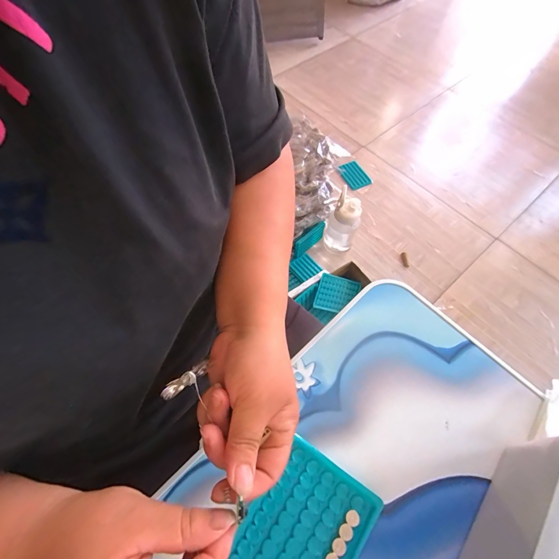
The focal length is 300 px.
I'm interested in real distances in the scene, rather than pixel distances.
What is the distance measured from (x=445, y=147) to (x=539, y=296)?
2.498ft

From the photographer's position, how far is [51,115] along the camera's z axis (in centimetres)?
14.4

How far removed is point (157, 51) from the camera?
6.47 inches

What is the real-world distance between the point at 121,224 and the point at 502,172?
1.476 metres

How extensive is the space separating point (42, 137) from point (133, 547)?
0.706ft

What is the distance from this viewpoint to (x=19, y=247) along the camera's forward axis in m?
0.157

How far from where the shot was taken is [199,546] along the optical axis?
0.560ft

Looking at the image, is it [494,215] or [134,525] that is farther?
[494,215]

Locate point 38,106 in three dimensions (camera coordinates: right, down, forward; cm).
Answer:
(-11.2, -8.0, 14.1)

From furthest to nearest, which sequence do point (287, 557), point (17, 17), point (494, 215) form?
point (494, 215) > point (287, 557) > point (17, 17)

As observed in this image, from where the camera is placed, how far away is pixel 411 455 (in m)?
0.284

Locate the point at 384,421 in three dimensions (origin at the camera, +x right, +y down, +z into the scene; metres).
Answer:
(0.103, 0.139, 0.297)

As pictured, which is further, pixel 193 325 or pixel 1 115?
pixel 193 325

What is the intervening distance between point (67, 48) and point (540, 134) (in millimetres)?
1755

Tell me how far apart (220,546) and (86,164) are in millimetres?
223

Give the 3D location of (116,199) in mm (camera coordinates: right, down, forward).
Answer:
(-92, -45, 172)

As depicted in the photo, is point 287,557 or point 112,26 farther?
point 287,557

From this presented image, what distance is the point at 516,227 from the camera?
3.520 ft

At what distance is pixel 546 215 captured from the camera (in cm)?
110.1

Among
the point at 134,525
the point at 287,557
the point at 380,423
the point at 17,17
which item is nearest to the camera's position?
the point at 17,17

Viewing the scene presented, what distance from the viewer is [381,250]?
1.002m

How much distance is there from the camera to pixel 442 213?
3.476ft

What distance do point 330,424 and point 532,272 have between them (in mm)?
1041
